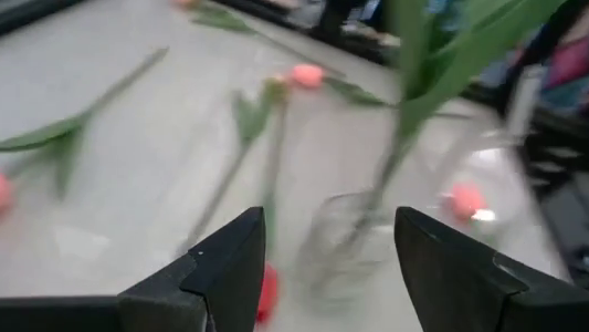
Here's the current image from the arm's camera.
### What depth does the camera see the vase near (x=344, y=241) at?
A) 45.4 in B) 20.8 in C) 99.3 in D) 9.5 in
D) 9.5 in

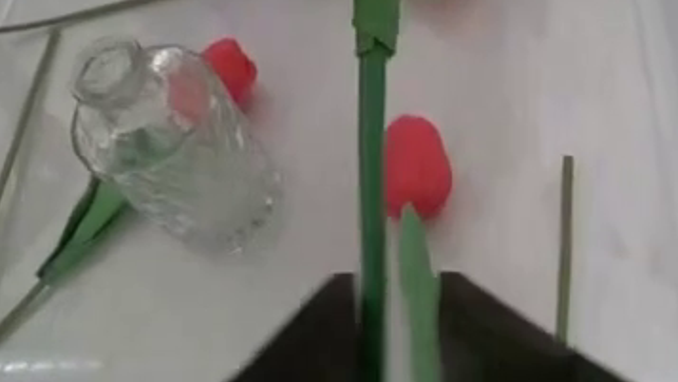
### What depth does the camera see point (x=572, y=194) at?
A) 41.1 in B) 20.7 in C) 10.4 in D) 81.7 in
C) 10.4 in

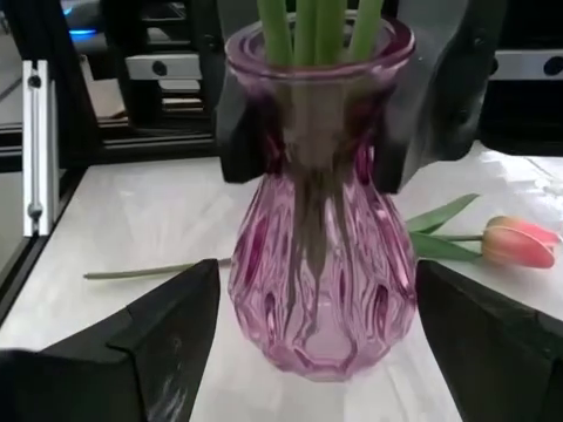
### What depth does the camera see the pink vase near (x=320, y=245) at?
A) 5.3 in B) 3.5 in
B) 3.5 in

